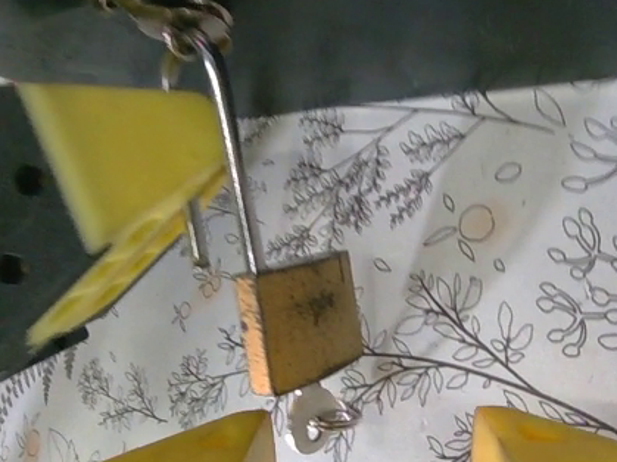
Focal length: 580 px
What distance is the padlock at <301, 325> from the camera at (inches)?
4.8 in

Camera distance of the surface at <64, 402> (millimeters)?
240 mm

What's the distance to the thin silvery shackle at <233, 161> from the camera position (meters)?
0.128 m

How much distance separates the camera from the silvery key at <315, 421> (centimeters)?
14.2 cm

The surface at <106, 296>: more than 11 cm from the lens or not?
yes

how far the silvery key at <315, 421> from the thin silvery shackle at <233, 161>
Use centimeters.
6.6 cm

